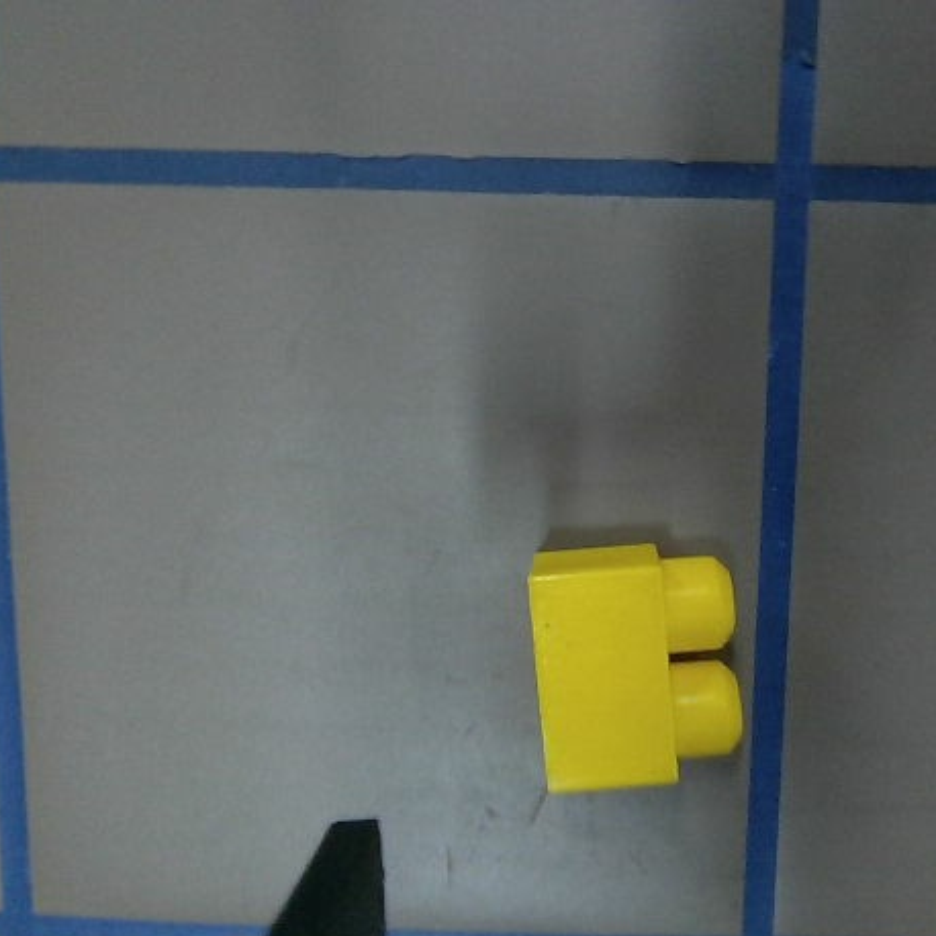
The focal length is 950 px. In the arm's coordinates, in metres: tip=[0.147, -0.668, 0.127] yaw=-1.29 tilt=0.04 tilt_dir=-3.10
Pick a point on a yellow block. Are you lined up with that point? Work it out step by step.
Yellow block: pixel (624, 710)
Going straight down, the gripper lands at: (653, 651)
Error right in the image ≈ -0.008 m
Error up in the image ≈ -0.017 m
Image right, in the arm's axes = (cos(yaw), sin(yaw)) = (cos(-1.29), sin(-1.29)) = (0.277, -0.961)
Image up, in the arm's axes = (-sin(yaw), cos(yaw)) = (0.961, 0.277)
Move = error right × image right + error up × image up = -0.008 × (0.277, -0.961) + (-0.017) × (0.961, 0.277) = (-0.019, 0.003) m
New position = tip + move = (0.147, -0.668) + (-0.019, 0.003) = (0.128, -0.665) m
Length of the move = √((-0.019)² + 0.003²) = 0.019 m
Lined up (within 0.02 m)? 0.019 < 0.02, so yes
